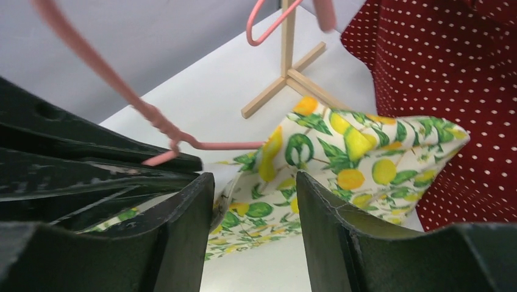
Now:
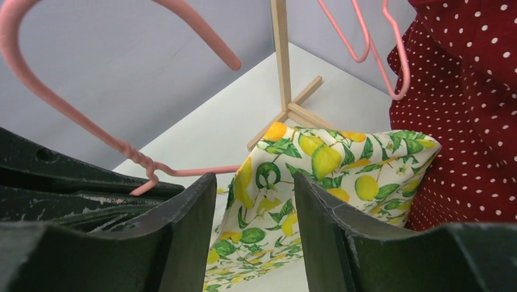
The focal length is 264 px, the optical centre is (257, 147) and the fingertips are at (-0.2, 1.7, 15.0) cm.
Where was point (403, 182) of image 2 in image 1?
[422, 170]
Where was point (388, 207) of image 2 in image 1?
[395, 194]
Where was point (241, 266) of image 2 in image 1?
[240, 238]
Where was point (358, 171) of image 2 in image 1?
[379, 155]
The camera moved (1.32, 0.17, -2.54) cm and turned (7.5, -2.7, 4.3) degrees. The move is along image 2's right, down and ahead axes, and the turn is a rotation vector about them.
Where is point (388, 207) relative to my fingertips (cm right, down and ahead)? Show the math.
Same point in image 1: (395, 194)
Lens distortion: small
With the camera's turn undone = (395, 194) rotated by (-7.5, 2.7, -4.3) degrees = (421, 221)
Disparity in x = 421 - 388 = 33 px
Pixels from centre = 421 - 257 = 164 px
Depth = (focal length * move right - pixels from centre * move ahead) / disparity = (264 * 1.32 - 164 * (-2.54)) / 33 = (348.48 - (-416.56)) / 33 = 765.04 / 33 = 23.2 cm
Right of the camera = (x - centre x) * depth / focal length = (388 - 257) * 23.2 / 264 = 11.5 cm
Down from the camera = (y - centre y) * depth / focal length = (207 - 147) * 23.2 / 264 = 5.3 cm
From the fingertips = (right, down, depth) - fingertips = (11.5, 5.3, 23.2) - (-0.2, 1.7, 15.0) = (11.7, 3.6, 8.2) cm
Is that point where the fingertips would close? no
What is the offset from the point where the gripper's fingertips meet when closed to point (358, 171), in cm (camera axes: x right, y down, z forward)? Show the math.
Same point in image 1: (379, 155)
Lens distortion: small
With the camera's turn undone = (379, 155) rotated by (-7.5, 2.7, -4.3) degrees = (397, 180)
Disparity in x = 397 - 358 = 39 px
Pixels from centre = 397 - 257 = 140 px
Depth = (focal length * move right - pixels from centre * move ahead) / disparity = (264 * 1.32 - 140 * (-2.54)) / 39 = (348.48 - (-355.6)) / 39 = 704.08 / 39 = 18.1 cm
Right of the camera = (x - centre x) * depth / focal length = (358 - 257) * 18.1 / 264 = 6.9 cm
Down from the camera = (y - centre y) * depth / focal length = (171 - 147) * 18.1 / 264 = 1.6 cm
From the fingertips = (right, down, depth) - fingertips = (6.9, 1.6, 18.1) - (-0.2, 1.7, 15.0) = (7.1, -0.1, 3.1) cm
Is that point where the fingertips would close? no
